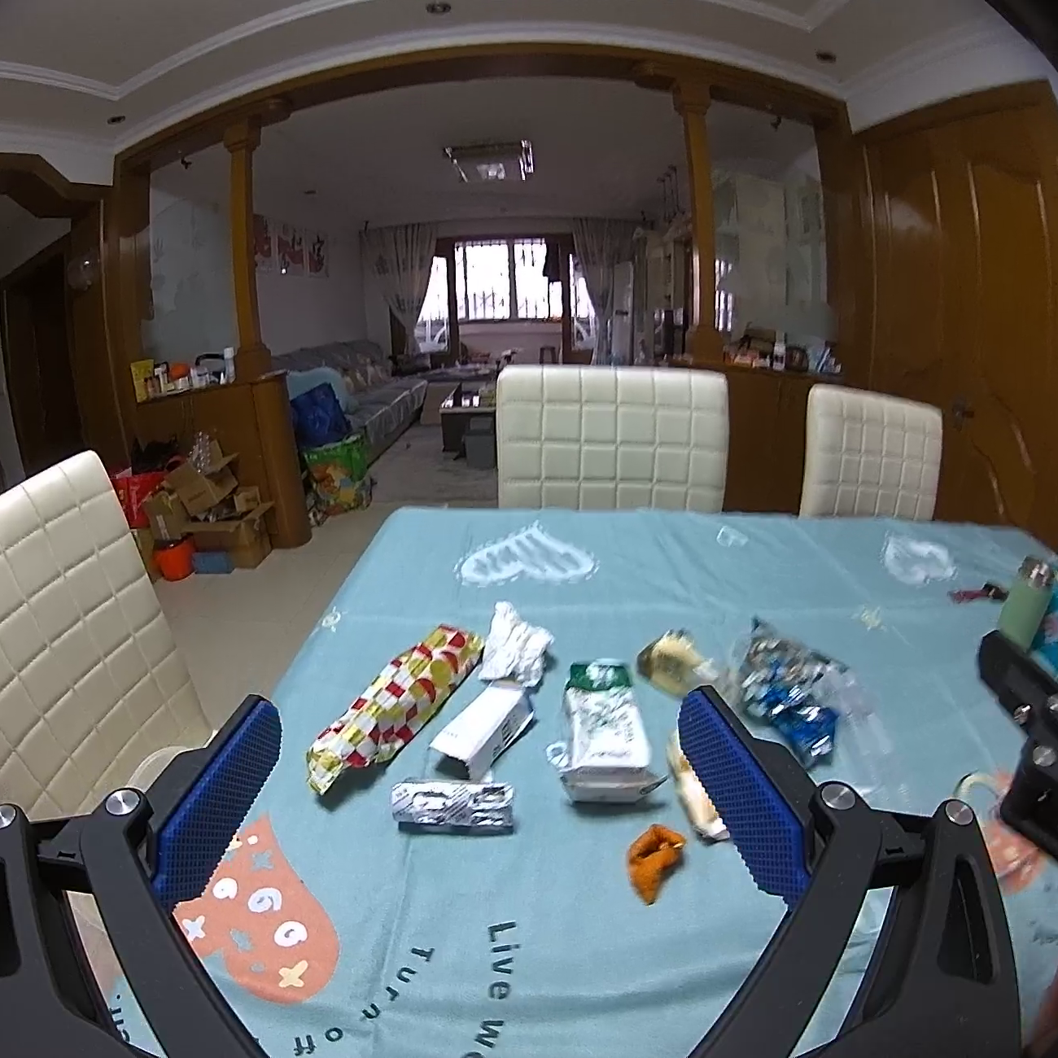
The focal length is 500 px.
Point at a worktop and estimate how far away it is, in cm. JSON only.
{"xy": [684, 570], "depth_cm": 56.2}
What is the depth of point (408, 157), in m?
3.021
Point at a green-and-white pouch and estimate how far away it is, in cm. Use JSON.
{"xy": [602, 729], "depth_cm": 31.3}
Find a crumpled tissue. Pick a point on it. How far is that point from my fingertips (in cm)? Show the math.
Where the fingertips would meet: pixel (479, 683), depth ≈ 13.1 cm
Crumpled tissue: pixel (517, 644), depth ≈ 41.4 cm
Forward = object depth - fingertip depth = 41.4 - 13.1 = 28.3 cm
Right of the fingertips ≈ 3.1 cm
Down from the fingertips ≈ 4.1 cm
Straight-line distance = √(forward² + right² + down²) = √(28.3² + 3.1² + 4.1²) = 28.8 cm
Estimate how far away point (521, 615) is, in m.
0.498
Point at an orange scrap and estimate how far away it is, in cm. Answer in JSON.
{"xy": [655, 851], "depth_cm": 25.0}
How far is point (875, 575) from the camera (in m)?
0.518
